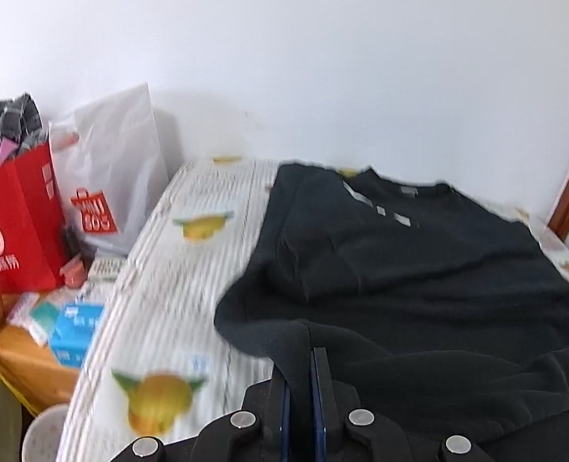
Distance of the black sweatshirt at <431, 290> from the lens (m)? 0.320 m
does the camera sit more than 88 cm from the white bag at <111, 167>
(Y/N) N
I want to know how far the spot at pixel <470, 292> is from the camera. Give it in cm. 32.1 cm
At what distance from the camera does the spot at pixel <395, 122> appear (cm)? 58.3 cm
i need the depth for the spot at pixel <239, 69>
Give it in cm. 52.6 cm
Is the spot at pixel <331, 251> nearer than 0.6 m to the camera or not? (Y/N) Y
